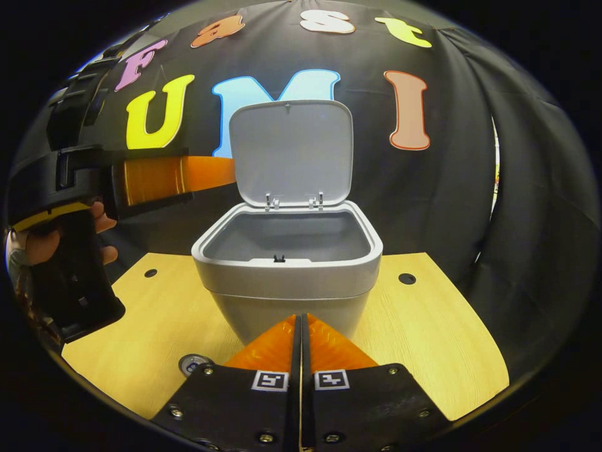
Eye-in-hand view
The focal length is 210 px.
Tell me the distance from the viewpoint to the tabletop at pixel [437, 351]. Measure in metres. Use a full sentence.
Answer:
The depth of the tabletop at pixel [437, 351] is 0.284m.
Camera distance of the point at [399, 342], in metres? Use a full sentence.
Answer:
Along the camera's viewing axis, the point at [399, 342] is 0.336m out.
Tell me the distance between the camera and the point at [434, 285]. Measure in metres. Use a full sentence.
Answer:
The estimated depth of the point at [434, 285] from the camera is 0.509m.
What's the front-to-back distance from the point at [337, 158] to the point at [433, 220], relative to the camera, in metres? Use a full sentence.
Answer:
Taking the point at [337, 158] as the reference, the point at [433, 220] is farther away by 0.322m.
In the actual world, the point at [406, 288] is how far from the tabletop at pixel [437, 351], in metres? Use a full sentence.
Answer:
The distance separating the point at [406, 288] and the tabletop at pixel [437, 351] is roughly 0.248m.
Depth-wise, which is further back, the point at [382, 329] or the point at [406, 288]? Use a full sentence.
Answer:
Measured from the camera, the farther of the point at [382, 329] and the point at [406, 288] is the point at [406, 288].
